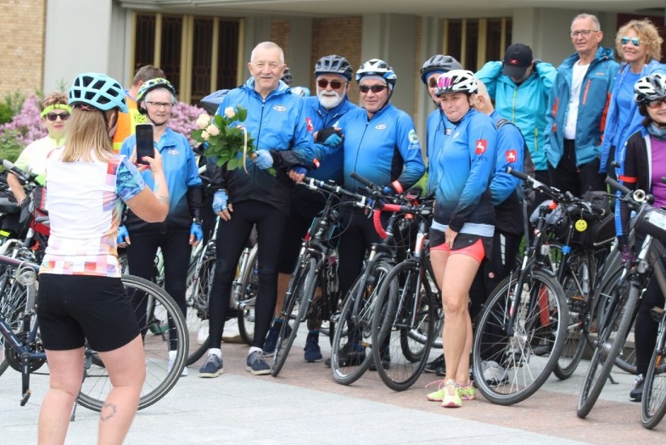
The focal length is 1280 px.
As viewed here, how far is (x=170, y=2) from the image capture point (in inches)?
1078

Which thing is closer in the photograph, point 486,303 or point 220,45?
point 486,303

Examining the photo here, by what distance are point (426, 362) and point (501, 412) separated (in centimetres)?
114

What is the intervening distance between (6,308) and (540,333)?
3396 millimetres

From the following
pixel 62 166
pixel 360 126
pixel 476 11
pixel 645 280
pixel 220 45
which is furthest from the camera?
pixel 220 45

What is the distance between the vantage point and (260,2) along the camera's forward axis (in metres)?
25.8

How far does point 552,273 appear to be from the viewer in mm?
8269

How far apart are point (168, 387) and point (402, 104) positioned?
776 inches

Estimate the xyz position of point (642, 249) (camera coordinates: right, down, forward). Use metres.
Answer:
(1.87, 0.16, 7.73)

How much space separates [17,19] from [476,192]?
69.2 ft

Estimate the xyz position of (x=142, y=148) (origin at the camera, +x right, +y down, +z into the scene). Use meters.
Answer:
(-0.87, -0.34, 5.84)

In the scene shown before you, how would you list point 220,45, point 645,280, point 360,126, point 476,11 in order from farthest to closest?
point 220,45 > point 476,11 > point 360,126 > point 645,280

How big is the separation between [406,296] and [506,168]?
3.53ft

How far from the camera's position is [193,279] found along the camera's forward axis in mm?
9609

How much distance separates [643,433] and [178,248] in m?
3.36

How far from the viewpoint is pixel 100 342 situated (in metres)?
5.39

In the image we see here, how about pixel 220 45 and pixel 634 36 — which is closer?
pixel 634 36

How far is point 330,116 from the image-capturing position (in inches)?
381

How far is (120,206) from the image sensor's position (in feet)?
18.6

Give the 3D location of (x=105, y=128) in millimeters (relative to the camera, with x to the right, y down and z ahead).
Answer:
(-986, -407, 5555)

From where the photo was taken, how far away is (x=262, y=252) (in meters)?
9.02

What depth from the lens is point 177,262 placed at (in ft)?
28.8

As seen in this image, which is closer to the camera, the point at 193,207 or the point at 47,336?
the point at 47,336
